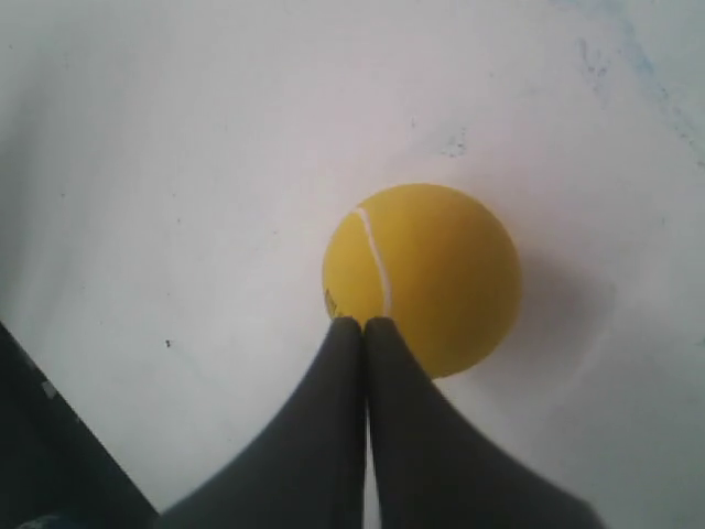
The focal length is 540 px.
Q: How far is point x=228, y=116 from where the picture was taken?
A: about 248 millimeters
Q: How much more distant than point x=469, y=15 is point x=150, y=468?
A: about 63 millimeters
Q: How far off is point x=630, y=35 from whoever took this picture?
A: about 175 millimeters
